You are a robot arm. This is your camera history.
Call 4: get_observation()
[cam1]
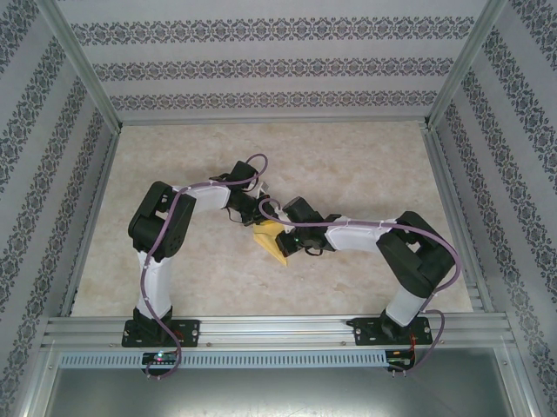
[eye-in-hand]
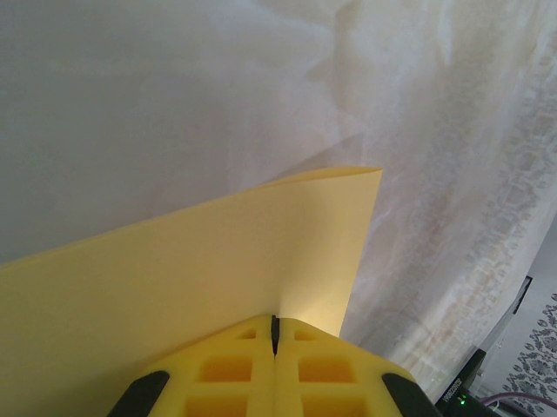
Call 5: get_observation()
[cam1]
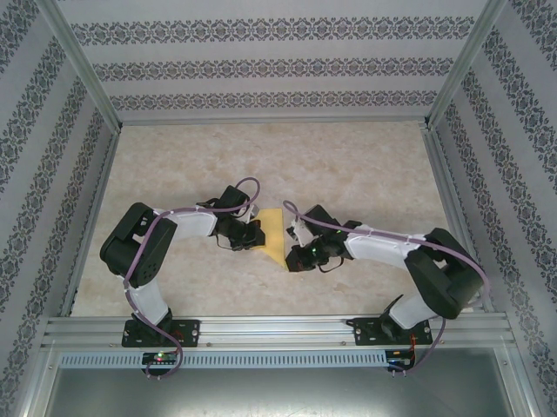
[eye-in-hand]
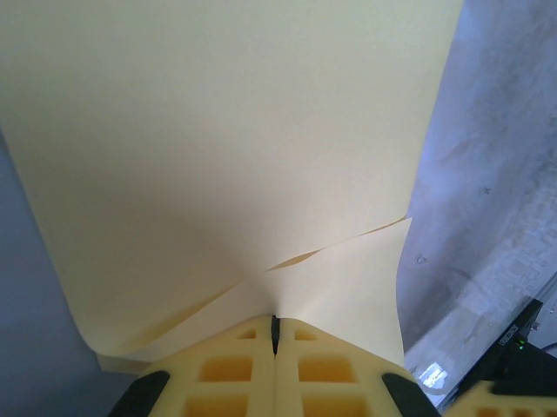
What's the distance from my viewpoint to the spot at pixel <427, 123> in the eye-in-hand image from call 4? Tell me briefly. 0.113 metres from the camera.
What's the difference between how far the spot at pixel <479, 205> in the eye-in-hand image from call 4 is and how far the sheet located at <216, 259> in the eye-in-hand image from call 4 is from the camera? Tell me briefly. 0.121 metres more distance.
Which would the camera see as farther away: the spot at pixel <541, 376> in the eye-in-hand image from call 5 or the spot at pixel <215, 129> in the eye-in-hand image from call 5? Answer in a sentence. The spot at pixel <541, 376> in the eye-in-hand image from call 5 is further away.
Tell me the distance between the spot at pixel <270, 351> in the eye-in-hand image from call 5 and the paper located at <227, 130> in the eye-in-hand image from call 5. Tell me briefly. About 0.046 metres, straight-line.
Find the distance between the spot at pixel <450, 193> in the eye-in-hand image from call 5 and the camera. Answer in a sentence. I'd say 0.140 metres.
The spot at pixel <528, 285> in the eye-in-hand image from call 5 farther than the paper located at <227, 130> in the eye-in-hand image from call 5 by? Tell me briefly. Roughly 0.293 metres.
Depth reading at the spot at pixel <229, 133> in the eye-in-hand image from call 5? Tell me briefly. Around 0.064 metres.
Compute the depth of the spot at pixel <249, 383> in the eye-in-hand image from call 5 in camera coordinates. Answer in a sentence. I'd say 0.061 metres.
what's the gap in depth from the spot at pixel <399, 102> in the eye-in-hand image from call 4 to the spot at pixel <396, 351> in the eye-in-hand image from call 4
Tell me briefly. Roughly 0.097 metres farther from the camera.
